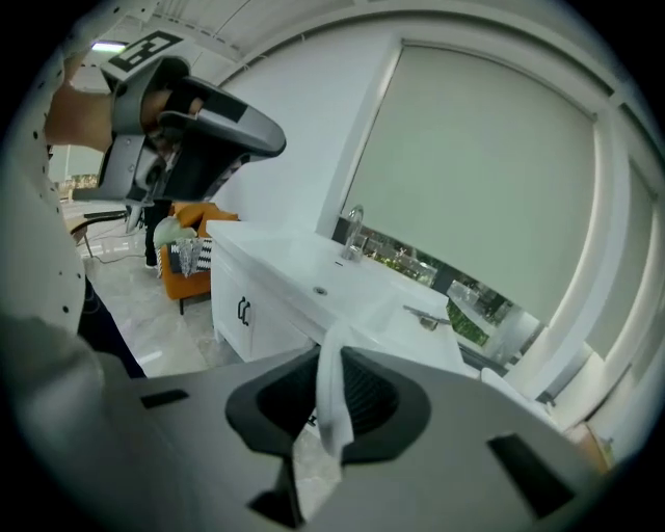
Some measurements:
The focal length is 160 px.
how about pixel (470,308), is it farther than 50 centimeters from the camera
yes
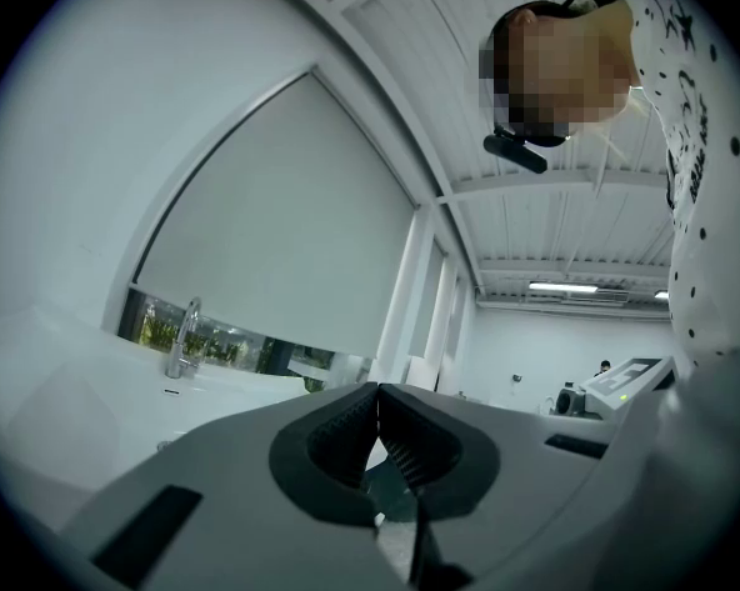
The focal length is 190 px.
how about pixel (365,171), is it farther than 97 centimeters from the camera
yes
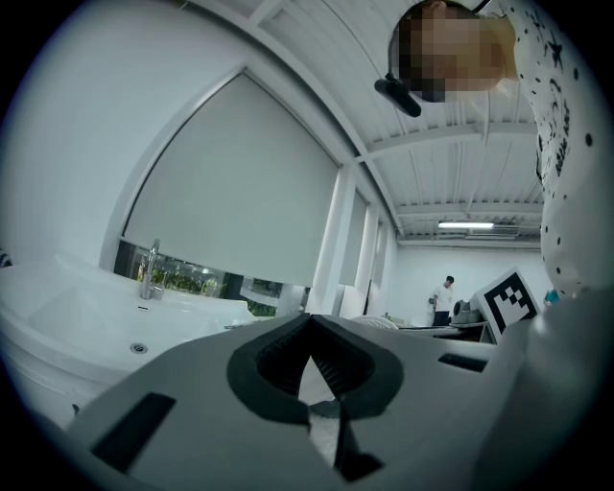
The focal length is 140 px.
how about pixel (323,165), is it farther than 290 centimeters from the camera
no
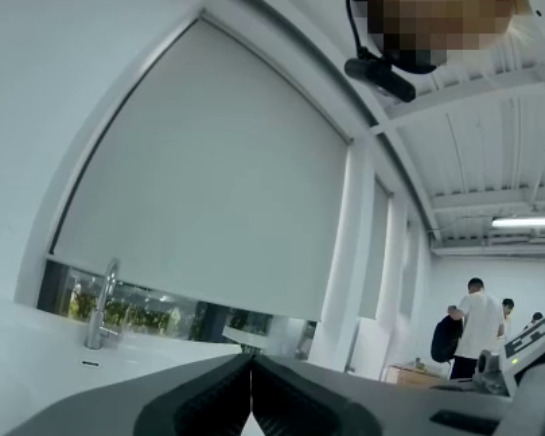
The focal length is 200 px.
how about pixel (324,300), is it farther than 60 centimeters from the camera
yes
